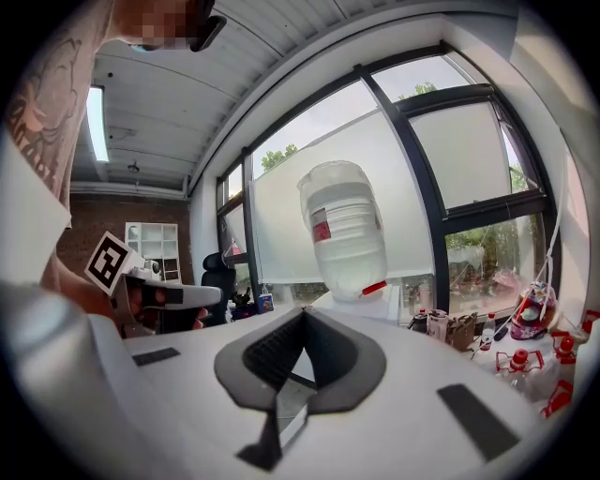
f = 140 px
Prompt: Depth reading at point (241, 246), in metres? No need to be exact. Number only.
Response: 1.9

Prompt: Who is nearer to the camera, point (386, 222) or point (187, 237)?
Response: point (386, 222)

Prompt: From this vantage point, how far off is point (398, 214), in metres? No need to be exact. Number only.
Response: 0.8

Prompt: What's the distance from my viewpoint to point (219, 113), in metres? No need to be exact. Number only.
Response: 1.3

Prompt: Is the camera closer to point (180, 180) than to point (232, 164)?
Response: Nope

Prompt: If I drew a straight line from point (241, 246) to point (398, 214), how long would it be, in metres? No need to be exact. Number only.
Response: 1.9

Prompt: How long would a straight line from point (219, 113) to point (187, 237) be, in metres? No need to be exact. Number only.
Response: 2.4

